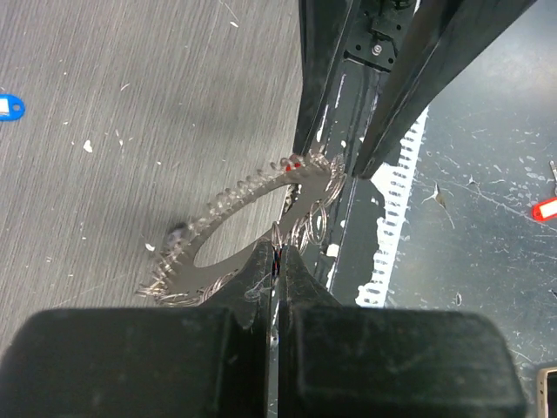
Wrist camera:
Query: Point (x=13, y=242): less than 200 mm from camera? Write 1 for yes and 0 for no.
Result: 0
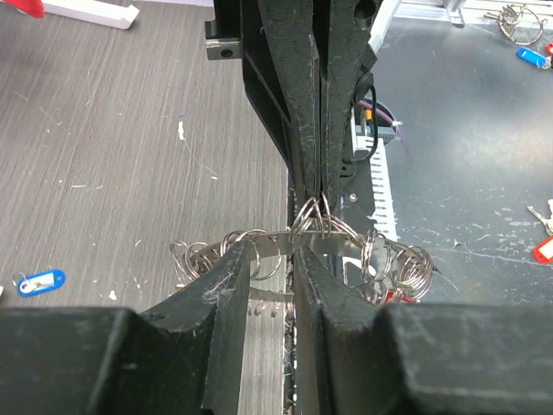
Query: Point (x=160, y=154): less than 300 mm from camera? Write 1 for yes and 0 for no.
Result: 0
